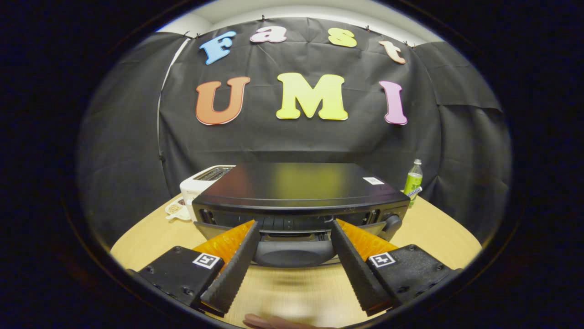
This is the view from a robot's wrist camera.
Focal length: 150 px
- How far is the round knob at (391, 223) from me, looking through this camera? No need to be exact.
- 0.16 m from the camera.
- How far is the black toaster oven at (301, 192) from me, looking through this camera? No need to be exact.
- 0.21 m from the camera.
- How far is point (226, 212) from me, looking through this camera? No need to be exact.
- 0.16 m from the camera.
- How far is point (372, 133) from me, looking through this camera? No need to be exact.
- 0.63 m from the camera.
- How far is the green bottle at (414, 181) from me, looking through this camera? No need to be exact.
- 0.37 m from the camera.
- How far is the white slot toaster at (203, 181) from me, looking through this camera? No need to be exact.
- 0.30 m from the camera.
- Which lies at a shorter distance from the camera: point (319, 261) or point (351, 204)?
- Point (319, 261) is in front.
